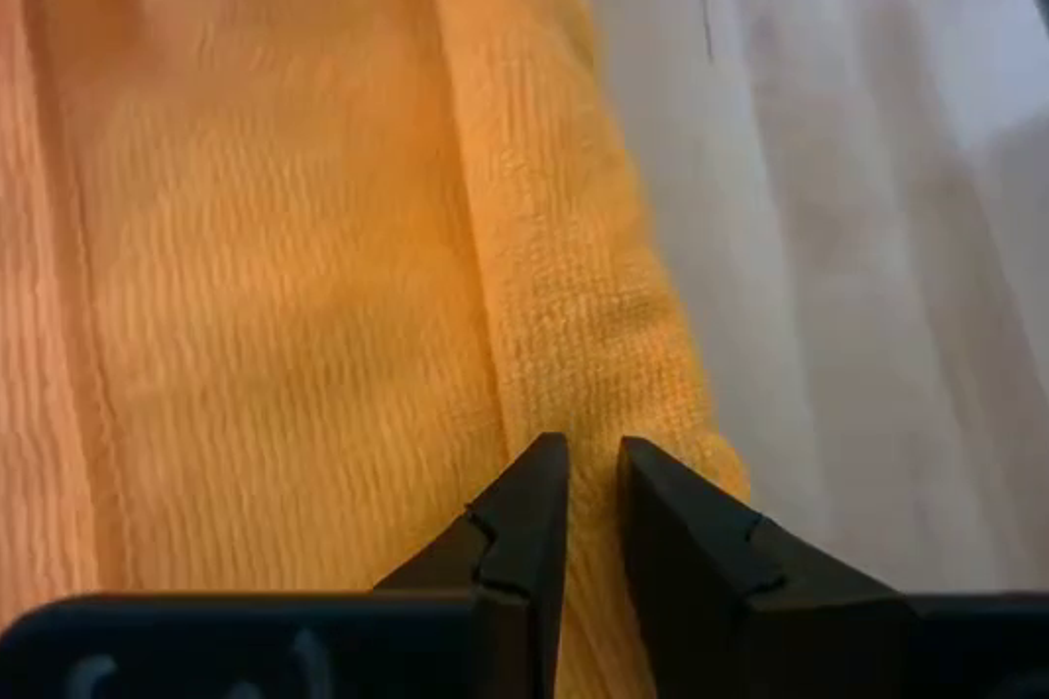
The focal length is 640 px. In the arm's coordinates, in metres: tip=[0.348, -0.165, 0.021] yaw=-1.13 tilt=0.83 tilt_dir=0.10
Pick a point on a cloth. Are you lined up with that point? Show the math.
Cloth: pixel (283, 277)
Spot straight below the gripper: (593, 462)
Gap right in the picture ≈ -0.054 m
Gap up in the picture ≈ 0.030 m
Picture right, in the arm's axes = (cos(yaw), sin(yaw)) = (cos(-1.13), sin(-1.13)) = (0.427, -0.904)
Picture up, in the arm's axes = (-sin(yaw), cos(yaw)) = (0.904, 0.427)
Move = gap right × picture right + gap up × picture up = -0.054 × (0.427, -0.904) + 0.030 × (0.904, 0.427) = (0.004, 0.062) m
Target = tip + move = (0.348, -0.165) + (0.004, 0.062) = (0.352, -0.103) m
Distance to move = √(0.004² + 0.062²) = 0.062 m
Lined up (within 0.02 m)? 0.062 ≥ 0.02, so no
